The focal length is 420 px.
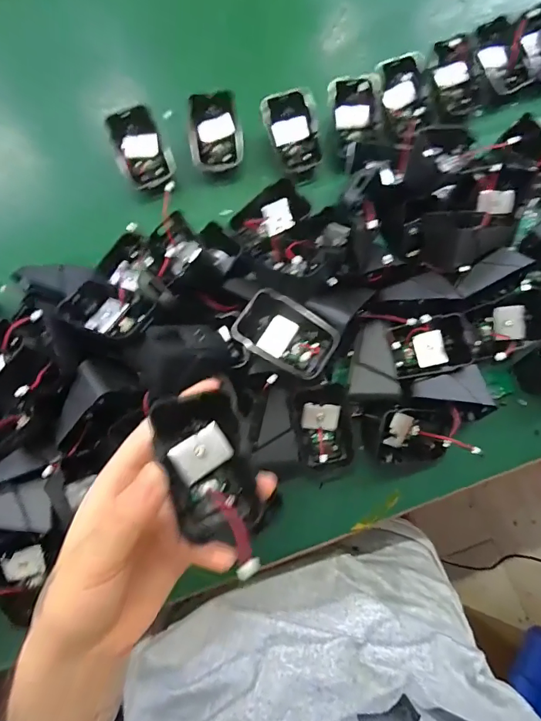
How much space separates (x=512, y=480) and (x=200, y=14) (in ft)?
3.705

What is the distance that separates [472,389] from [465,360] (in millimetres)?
23

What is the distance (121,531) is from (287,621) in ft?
0.709

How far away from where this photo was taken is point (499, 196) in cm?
38.1

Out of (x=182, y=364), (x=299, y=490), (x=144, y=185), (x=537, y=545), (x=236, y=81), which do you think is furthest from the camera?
(x=537, y=545)

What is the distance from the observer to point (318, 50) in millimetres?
639

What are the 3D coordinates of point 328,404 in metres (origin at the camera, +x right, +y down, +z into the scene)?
(0.047, 0.036, 0.343)

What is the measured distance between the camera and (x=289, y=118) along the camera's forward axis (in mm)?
399

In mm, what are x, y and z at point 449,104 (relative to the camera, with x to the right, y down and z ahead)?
(178, -255, 422)

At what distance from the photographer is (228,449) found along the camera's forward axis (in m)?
0.223

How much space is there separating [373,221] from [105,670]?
32.8 centimetres

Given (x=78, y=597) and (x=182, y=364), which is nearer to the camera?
(x=78, y=597)

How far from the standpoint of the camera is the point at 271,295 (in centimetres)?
31.0

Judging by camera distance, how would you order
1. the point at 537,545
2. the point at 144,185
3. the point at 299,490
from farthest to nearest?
the point at 537,545, the point at 144,185, the point at 299,490

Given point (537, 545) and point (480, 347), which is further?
point (537, 545)

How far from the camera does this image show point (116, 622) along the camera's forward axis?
223mm

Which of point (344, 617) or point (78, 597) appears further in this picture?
point (344, 617)

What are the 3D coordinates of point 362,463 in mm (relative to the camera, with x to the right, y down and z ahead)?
(76, 86, 352)

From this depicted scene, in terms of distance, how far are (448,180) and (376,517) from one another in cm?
28.9

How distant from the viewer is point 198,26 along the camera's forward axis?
584mm

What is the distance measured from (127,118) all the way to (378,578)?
1.593 feet

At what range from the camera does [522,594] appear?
1.019 meters

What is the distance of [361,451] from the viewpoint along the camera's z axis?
353mm
